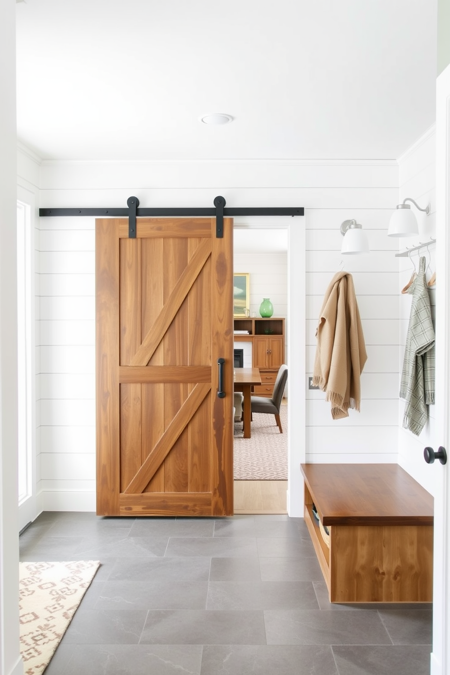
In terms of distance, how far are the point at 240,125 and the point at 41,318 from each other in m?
1.90

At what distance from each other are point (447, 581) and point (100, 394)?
2478 millimetres

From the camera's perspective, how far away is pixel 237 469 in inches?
184

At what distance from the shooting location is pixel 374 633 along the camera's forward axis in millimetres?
2234

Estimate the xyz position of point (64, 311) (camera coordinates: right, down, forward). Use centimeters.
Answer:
(-115, -18, 360)

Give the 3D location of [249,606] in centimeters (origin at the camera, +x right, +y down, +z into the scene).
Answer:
(12, 130, 243)

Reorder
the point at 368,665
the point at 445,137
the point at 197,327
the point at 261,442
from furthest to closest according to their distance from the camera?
the point at 261,442 > the point at 197,327 > the point at 368,665 > the point at 445,137

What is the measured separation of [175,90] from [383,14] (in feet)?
3.41

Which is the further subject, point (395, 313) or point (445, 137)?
point (395, 313)

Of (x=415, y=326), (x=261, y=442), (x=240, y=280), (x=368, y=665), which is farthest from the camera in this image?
(x=240, y=280)

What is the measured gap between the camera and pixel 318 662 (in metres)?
2.03

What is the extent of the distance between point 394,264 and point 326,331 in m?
0.77

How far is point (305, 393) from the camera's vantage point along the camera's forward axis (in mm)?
3525

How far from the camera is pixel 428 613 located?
240 centimetres

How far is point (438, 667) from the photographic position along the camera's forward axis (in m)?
1.68

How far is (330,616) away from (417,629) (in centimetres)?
38

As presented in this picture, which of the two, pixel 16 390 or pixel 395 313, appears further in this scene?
pixel 395 313

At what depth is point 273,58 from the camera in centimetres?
218

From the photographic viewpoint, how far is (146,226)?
346 centimetres

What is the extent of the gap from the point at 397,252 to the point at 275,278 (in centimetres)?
535

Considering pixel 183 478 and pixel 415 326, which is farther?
pixel 183 478

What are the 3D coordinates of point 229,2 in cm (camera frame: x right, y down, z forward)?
(2, -120, 180)

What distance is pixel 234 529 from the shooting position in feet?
11.0
